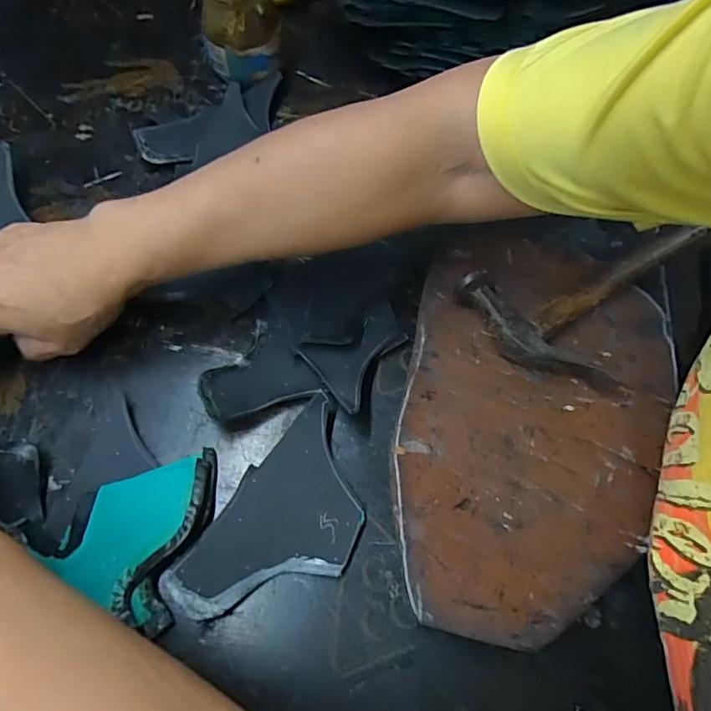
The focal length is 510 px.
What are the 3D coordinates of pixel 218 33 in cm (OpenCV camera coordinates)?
(-11.8, -27.7, 43.6)

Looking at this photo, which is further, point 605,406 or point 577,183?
point 605,406

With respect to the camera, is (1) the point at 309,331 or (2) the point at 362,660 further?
(1) the point at 309,331

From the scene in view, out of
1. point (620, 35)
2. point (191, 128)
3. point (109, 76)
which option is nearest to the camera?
point (620, 35)

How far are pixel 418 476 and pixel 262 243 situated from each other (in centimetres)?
16.8

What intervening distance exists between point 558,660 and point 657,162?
260 millimetres

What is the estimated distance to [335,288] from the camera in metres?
0.382

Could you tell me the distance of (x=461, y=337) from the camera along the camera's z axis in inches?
13.69

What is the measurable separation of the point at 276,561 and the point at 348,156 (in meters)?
0.235

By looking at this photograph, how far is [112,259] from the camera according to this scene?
302 mm

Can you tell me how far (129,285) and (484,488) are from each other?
247 millimetres

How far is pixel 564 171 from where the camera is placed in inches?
9.71

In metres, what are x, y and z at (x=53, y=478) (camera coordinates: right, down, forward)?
(-0.193, 0.079, 0.324)

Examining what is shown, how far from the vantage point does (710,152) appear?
0.680 ft

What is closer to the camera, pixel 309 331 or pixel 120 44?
pixel 309 331

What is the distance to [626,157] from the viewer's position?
225 millimetres

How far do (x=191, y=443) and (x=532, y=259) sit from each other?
275 mm

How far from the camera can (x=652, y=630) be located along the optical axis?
0.287 metres

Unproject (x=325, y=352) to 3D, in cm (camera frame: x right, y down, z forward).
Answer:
(-2.0, -0.2, 34.6)

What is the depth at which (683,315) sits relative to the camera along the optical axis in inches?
26.21

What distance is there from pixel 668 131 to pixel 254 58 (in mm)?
370

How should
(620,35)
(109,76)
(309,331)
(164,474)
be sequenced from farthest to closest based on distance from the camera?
(109,76) > (309,331) > (164,474) > (620,35)

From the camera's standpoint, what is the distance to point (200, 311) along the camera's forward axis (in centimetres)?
37.5
